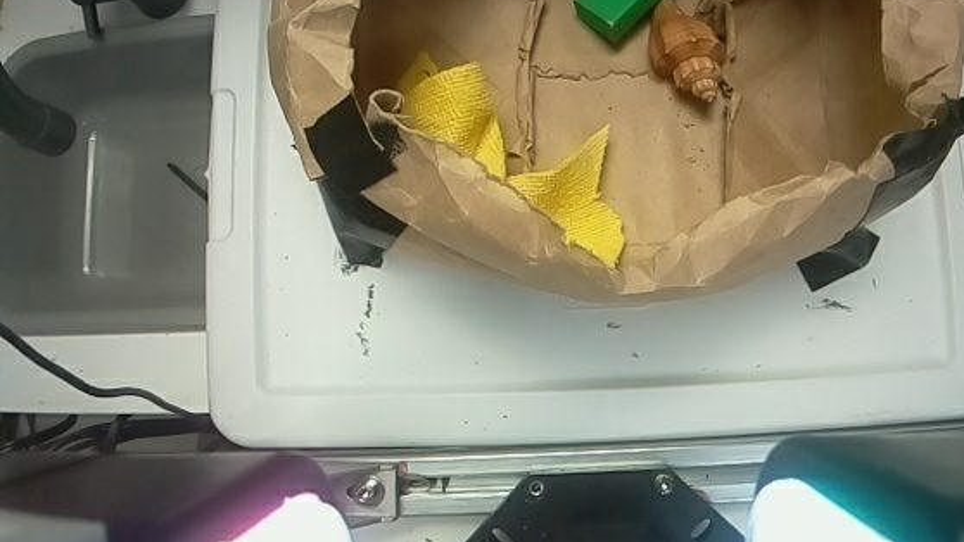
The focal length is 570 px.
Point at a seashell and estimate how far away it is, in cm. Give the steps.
Location: (686, 56)
Edges: (650, 28), (723, 77)
Size in the image = √((723 - 650)² + (77 - 28)²) = 88 px
Physical size ≈ 4.5 cm
Depth = focal length · physical size / size in the image = 570 · 4.5 / 88 = 29.1 cm
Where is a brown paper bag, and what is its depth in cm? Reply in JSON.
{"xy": [519, 239], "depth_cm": 16.9}
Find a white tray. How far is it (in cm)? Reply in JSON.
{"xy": [605, 366], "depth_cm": 28.5}
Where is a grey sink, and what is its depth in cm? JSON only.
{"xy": [106, 195], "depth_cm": 35.4}
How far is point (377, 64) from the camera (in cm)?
29.6
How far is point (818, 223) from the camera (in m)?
0.178
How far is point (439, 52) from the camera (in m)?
0.294
